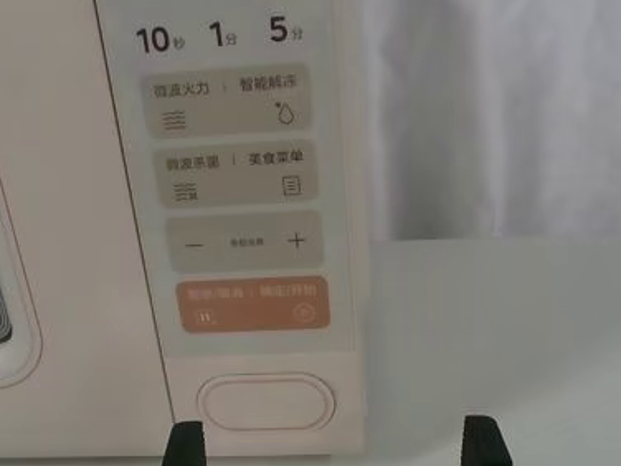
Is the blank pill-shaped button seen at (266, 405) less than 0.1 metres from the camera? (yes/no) no
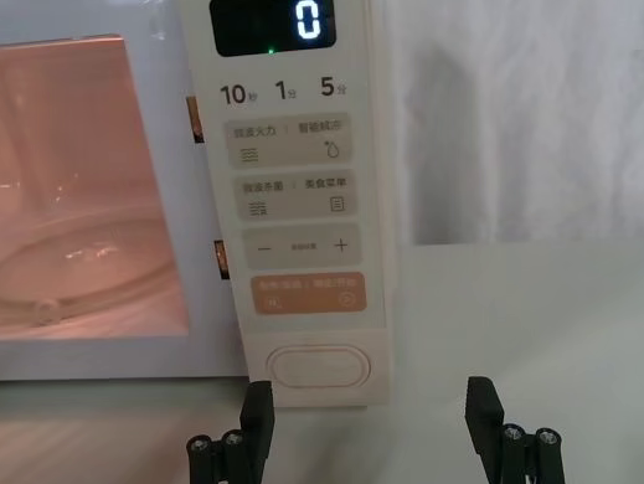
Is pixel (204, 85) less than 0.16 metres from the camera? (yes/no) no
